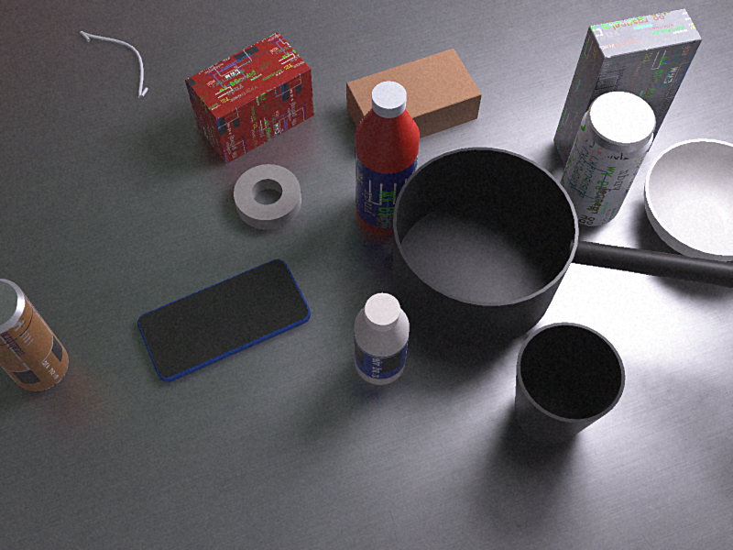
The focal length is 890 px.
distance from point 425,121 to point 257,9? In cm, please. Roughly is fine. Leave out the unit.
27

Could you estimate how far point 494,186 is from the camera? In cm, please. Roughly is fine. Leave out the unit.
91

What is the Euclidean distance between the box at 629,67 and the phone at 223,320? In cm, please. Roughly is fine. Leave out the unit.
45

From the camera, how far is the bottle at 384,157? In cm, please. Roughly is fine. Leave out the unit.
80

Measure the straight-line distance from point 169,331 to the pot at 501,247. In cm, please. Roughly is fine. Leave out the unit.
34

